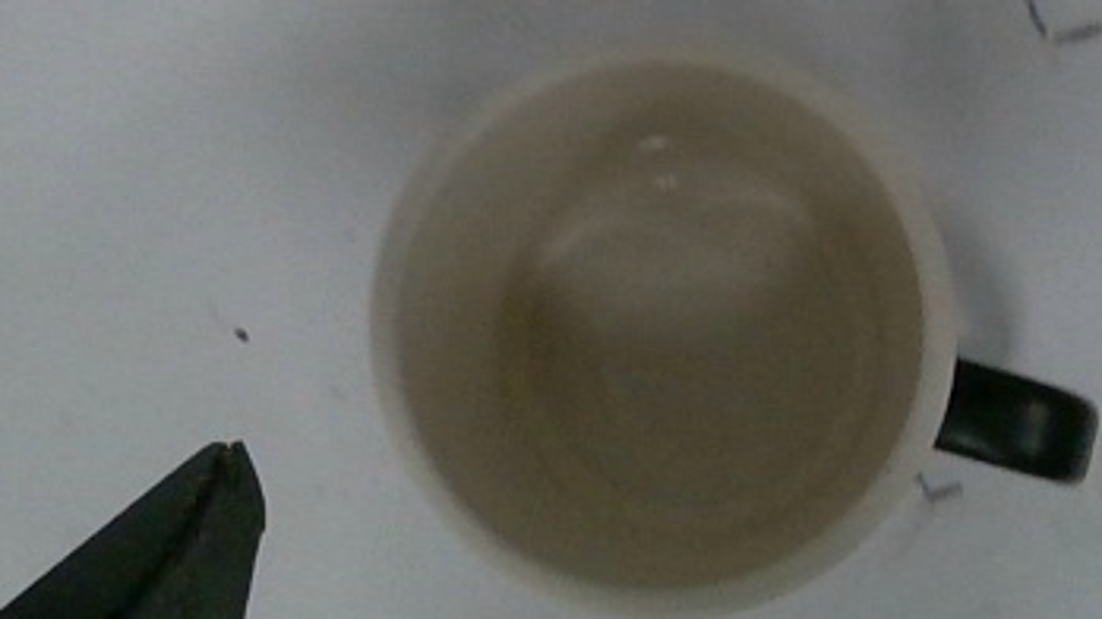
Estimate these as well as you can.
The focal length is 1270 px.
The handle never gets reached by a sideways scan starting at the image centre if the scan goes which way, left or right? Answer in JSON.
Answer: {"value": "left"}
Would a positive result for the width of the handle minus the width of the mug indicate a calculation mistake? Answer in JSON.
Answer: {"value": "yes"}
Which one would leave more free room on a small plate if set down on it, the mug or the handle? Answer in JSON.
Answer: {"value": "the handle"}
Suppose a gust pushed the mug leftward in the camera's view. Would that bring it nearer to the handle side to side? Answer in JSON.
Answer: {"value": "no"}
